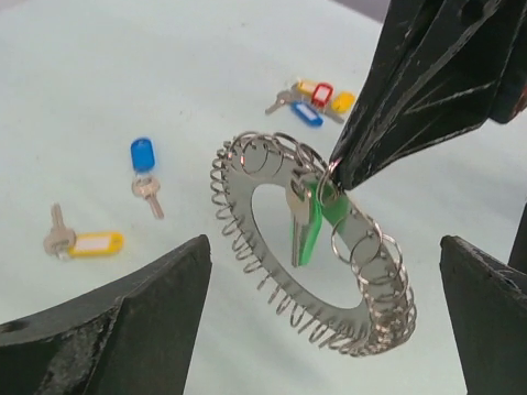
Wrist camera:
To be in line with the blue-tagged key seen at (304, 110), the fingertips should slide 2.7 cm to the left.
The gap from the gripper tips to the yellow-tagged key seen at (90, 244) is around 31.1 cm.
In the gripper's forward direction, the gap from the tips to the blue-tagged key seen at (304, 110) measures 34.4 cm.
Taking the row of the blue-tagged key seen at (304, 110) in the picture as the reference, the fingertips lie below it.
